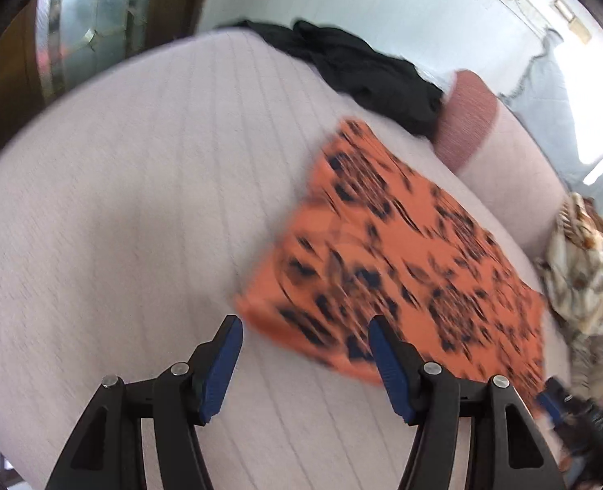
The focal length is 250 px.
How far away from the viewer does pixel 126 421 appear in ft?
0.155

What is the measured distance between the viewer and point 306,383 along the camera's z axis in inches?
6.30

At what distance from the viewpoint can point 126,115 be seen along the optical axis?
0.679ft

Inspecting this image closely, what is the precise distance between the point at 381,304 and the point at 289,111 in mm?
268

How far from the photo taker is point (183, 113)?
0.236 meters

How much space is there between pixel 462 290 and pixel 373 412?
170mm

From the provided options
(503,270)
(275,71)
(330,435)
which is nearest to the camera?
(330,435)

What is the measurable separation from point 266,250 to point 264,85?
27.5cm

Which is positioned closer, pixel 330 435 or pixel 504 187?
pixel 330 435

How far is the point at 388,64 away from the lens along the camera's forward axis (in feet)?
1.325

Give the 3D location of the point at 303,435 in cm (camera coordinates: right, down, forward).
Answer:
(0.1, 13.5, 14.0)

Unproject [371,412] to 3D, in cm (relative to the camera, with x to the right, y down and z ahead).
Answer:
(5.7, 13.4, 16.4)

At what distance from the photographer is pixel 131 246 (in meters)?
0.154

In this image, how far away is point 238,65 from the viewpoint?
0.329m

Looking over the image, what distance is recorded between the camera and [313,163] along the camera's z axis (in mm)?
269

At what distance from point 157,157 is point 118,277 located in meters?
0.119

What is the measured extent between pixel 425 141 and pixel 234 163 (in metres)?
0.421

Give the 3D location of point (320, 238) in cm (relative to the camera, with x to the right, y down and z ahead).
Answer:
(1.5, -0.5, 19.6)

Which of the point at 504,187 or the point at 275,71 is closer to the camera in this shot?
the point at 275,71

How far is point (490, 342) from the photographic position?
223mm

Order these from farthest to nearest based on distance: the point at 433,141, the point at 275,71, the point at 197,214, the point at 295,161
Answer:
1. the point at 433,141
2. the point at 275,71
3. the point at 295,161
4. the point at 197,214

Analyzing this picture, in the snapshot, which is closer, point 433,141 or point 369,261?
point 369,261

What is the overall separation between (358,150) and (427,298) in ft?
0.558
